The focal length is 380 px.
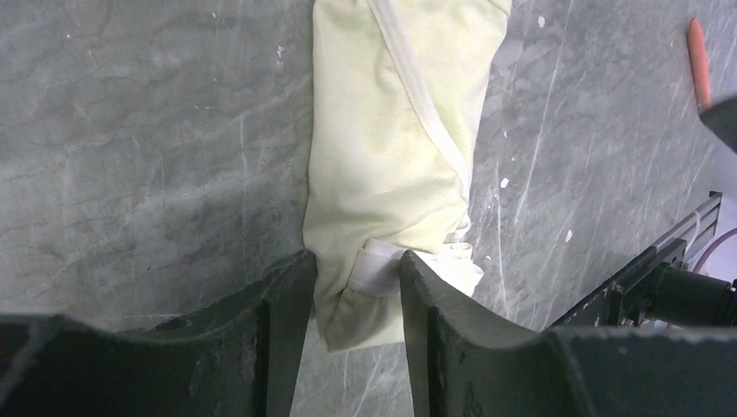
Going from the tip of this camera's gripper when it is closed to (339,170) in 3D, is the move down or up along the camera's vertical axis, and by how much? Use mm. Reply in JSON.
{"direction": "up", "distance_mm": 33}

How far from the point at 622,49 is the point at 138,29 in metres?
0.32

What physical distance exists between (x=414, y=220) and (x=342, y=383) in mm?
88

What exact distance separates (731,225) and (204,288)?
76.6cm

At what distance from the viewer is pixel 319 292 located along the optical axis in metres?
0.15

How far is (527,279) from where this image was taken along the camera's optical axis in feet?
0.87

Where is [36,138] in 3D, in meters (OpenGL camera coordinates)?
(-0.085, 0.019, -0.096)

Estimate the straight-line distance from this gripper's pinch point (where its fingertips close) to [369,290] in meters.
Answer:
0.02

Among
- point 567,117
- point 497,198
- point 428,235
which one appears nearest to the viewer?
point 428,235

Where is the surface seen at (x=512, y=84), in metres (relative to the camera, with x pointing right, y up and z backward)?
(0.082, 0.071, -0.210)

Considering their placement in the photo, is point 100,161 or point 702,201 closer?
point 100,161

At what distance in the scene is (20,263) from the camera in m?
0.10

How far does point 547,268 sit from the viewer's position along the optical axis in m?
0.28

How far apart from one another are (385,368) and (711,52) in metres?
0.50

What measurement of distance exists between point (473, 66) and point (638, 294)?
36.8 centimetres

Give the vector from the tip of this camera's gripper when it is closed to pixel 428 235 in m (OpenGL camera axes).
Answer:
(0.032, 0.007, -0.012)

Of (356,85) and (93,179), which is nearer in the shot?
(93,179)

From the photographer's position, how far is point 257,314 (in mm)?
83

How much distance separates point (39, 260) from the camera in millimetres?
101

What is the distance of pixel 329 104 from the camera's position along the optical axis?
13.8cm

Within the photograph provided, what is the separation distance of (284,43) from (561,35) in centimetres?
18.6

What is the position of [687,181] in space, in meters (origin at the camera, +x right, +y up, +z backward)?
(0.397, 0.037, -0.461)

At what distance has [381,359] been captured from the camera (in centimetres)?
19.1

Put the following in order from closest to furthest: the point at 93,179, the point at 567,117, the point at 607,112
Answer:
the point at 93,179, the point at 567,117, the point at 607,112

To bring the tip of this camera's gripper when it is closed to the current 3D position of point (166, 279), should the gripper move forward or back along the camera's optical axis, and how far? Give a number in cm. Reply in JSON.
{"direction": "back", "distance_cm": 2.8}

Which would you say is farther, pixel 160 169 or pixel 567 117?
pixel 567 117

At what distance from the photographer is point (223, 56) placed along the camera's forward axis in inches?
4.66
